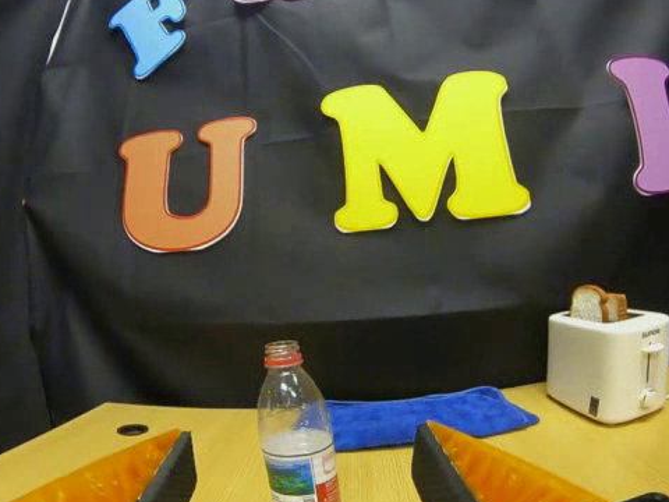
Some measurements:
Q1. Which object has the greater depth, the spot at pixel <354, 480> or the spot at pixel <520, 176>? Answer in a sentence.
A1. Between the spot at pixel <354, 480> and the spot at pixel <520, 176>, the more distant from the lens is the spot at pixel <520, 176>.

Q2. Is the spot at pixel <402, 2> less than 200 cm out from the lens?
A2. Yes.

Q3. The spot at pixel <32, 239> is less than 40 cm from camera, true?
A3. No.

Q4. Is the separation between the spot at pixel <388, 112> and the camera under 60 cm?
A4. No.

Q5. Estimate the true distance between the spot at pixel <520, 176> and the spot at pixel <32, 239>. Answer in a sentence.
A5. A string stretched from the spot at pixel <520, 176> to the spot at pixel <32, 239> would measure 100.1 cm.

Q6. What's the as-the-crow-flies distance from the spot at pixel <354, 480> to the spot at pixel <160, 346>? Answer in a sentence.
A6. The distance of the spot at pixel <354, 480> from the spot at pixel <160, 346> is about 49.7 cm.

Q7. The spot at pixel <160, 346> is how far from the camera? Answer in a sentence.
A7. The spot at pixel <160, 346> appears at a camera distance of 78.7 cm.

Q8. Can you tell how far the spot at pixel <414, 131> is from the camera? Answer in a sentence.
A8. Relative to the camera, the spot at pixel <414, 131> sits at a depth of 76.1 cm.

